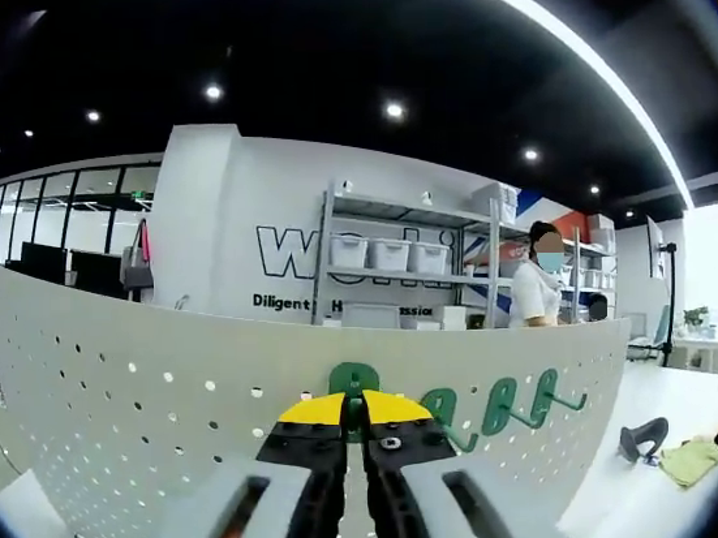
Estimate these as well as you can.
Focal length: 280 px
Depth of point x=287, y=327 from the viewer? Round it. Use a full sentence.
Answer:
Relative to the camera, point x=287, y=327 sits at a depth of 5 inches.
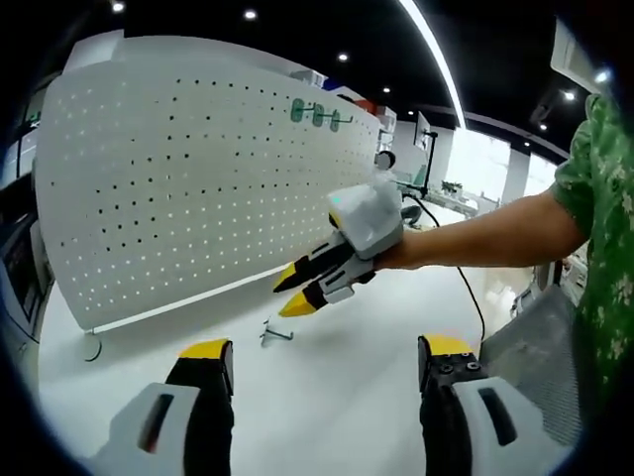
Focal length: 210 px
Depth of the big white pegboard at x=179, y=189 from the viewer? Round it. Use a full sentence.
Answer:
Relative to the camera, the big white pegboard at x=179, y=189 sits at a depth of 9 inches.
